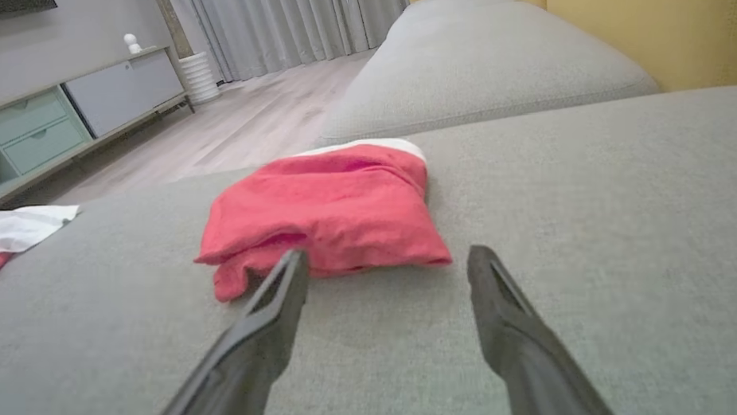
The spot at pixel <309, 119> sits 2.10 m from the camera.
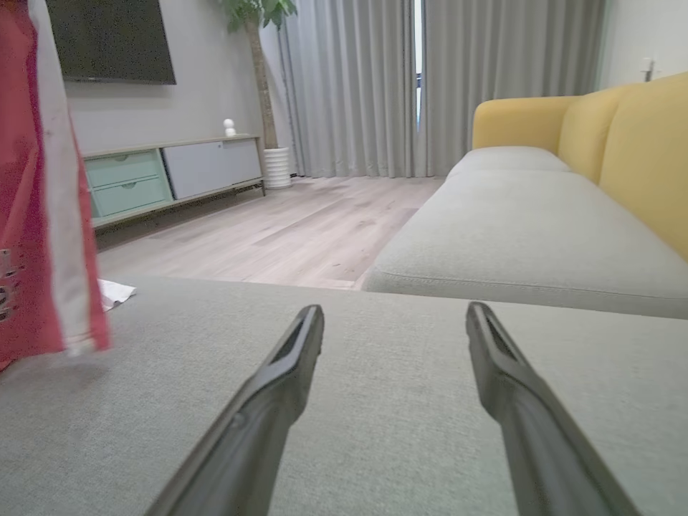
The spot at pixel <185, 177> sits 2.47 m from the camera.
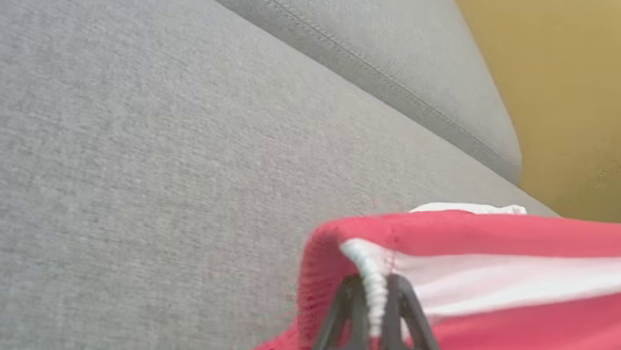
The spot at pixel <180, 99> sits 0.21 m from the camera.
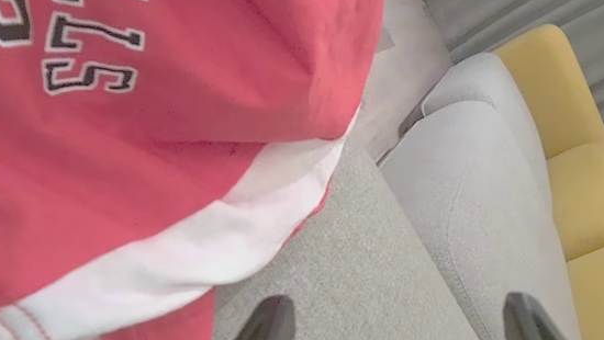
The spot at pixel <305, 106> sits 0.17 m from the camera.
